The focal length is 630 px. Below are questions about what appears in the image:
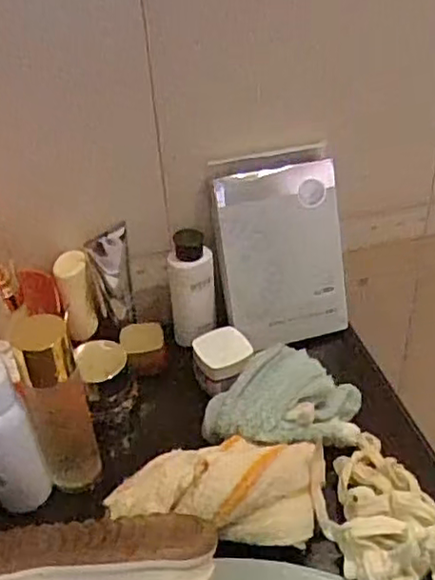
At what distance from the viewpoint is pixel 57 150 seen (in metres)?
0.687

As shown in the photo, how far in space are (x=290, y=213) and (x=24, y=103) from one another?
0.282 m

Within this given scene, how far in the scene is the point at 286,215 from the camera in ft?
2.069

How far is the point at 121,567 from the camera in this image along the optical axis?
0.375 meters

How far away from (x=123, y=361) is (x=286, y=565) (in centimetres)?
24.0

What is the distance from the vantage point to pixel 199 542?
392 mm

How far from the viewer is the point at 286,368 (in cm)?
53.1

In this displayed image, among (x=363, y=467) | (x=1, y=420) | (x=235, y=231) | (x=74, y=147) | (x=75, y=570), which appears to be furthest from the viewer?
(x=74, y=147)

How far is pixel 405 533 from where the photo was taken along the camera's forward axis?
1.430ft

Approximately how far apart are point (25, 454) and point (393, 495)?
0.286 metres

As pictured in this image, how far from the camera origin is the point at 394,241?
0.735m

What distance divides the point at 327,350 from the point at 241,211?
0.187m

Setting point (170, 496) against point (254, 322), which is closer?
point (170, 496)

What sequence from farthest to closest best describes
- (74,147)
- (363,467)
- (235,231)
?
(74,147), (235,231), (363,467)

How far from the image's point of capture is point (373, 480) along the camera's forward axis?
504mm

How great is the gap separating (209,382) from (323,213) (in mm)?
206

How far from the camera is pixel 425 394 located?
0.908 meters

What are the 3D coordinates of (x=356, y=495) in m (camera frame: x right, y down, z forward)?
(0.107, 0.157, 0.481)

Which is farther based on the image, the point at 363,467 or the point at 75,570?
the point at 363,467

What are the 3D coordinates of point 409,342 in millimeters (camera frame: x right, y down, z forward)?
(261, 71, 846)

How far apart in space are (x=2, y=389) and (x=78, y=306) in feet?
0.593

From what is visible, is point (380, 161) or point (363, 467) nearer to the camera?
point (363, 467)

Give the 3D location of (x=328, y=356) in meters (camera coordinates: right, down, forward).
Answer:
(0.123, 0.073, 0.690)
